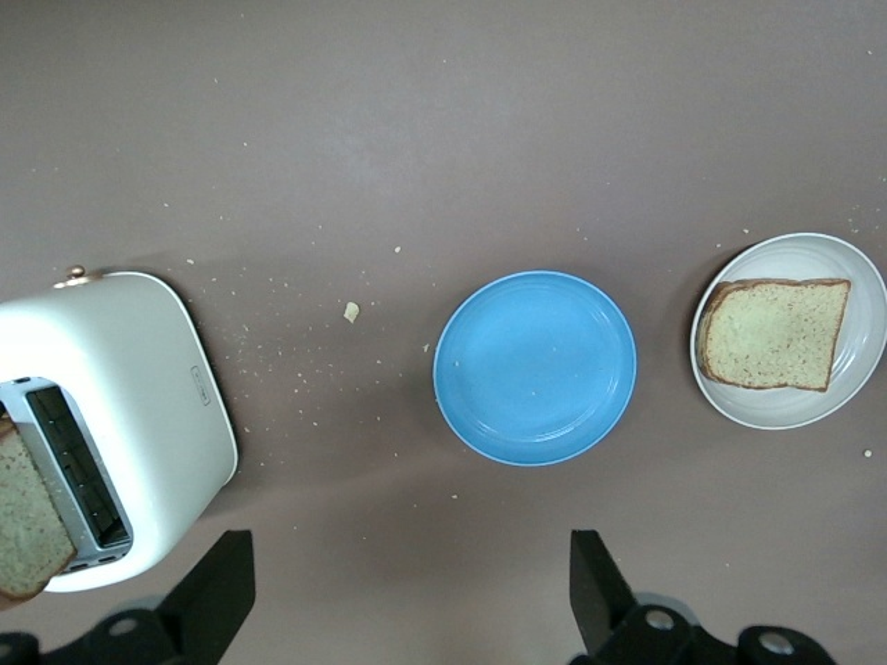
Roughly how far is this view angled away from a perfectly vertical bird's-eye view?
Approx. 13 degrees
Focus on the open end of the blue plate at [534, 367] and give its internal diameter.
Approx. 18.6 cm
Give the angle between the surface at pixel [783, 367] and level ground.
Approx. 4 degrees
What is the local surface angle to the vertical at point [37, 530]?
Approx. 2 degrees
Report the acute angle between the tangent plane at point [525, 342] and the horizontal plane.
Approx. 1 degree
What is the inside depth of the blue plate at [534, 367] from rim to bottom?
Approx. 1.5 cm
